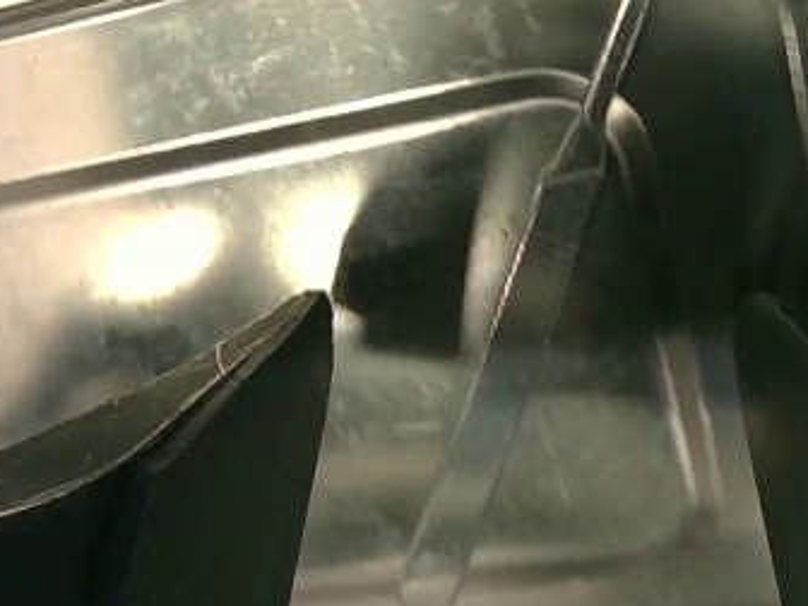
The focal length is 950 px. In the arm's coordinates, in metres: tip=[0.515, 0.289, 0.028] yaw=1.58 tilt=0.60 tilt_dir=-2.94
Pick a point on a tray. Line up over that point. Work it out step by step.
Tray: pixel (44, 176)
Going straight down, the gripper lands at: (536, 306)
Offset right in the image: about -0.083 m
Offset up in the image: about 0.020 m
Image right, in the arm's axes = (cos(yaw), sin(yaw)) = (cos(1.58), sin(1.58)) = (-0.009, 1.000)
Image up, in the arm's axes = (-sin(yaw), cos(yaw)) = (-1.000, -0.009)
Move = offset right * image right + offset up * image up = -0.083 * (-0.009, 1.000) + 0.020 * (-1.000, -0.009) = (-0.019, -0.083) m
Target = tip + move = (0.515, 0.289) + (-0.019, -0.083) = (0.496, 0.206) m
Distance to move = sqrt((-0.019)^2 + (-0.083)^2) = 0.085 m
Lined up already (within 0.02 m)? 0.085 >= 0.02, so no
